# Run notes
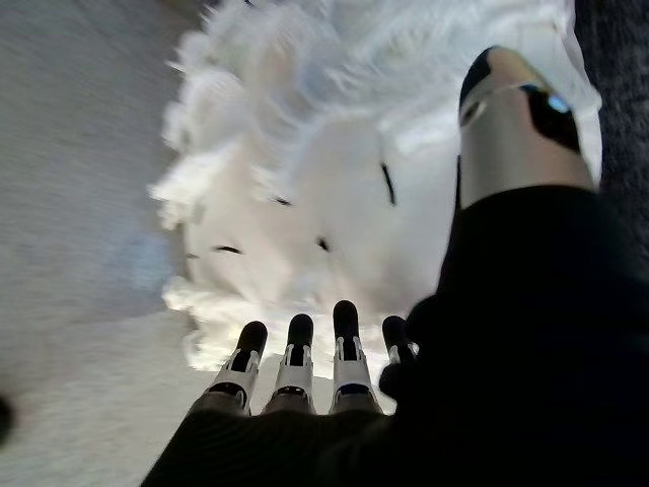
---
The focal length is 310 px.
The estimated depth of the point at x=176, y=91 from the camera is 36 cm.
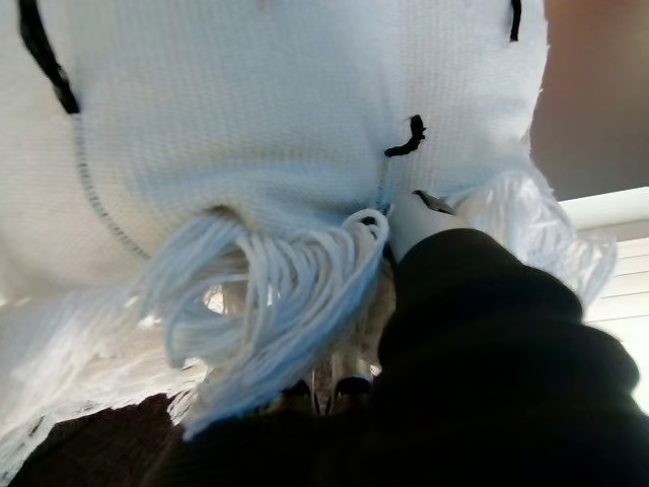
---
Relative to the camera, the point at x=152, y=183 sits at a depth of 9 cm.
